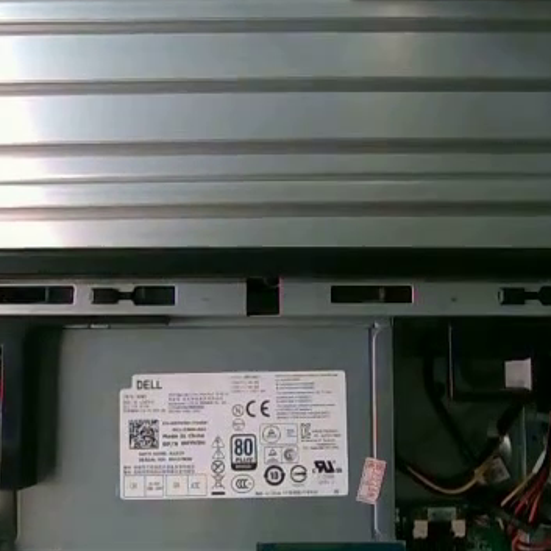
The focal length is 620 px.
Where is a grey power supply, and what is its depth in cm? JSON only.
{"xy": [244, 426], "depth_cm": 21.1}
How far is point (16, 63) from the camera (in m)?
0.38
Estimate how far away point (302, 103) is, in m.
0.38
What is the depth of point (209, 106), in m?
0.38
